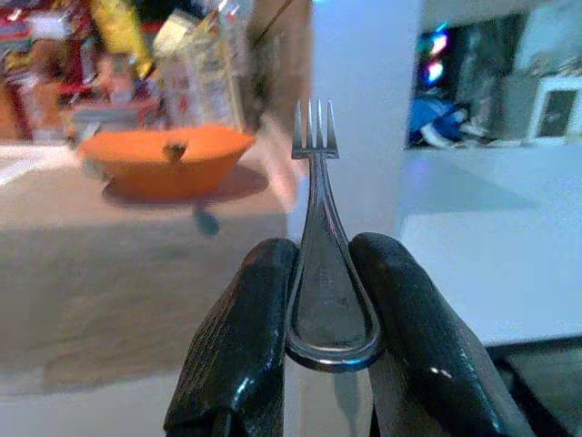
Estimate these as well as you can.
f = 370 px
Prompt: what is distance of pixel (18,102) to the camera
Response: about 66.4 cm

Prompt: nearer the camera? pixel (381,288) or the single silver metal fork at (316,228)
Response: pixel (381,288)

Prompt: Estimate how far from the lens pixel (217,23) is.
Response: about 59.0 cm

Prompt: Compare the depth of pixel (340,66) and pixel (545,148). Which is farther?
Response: pixel (545,148)

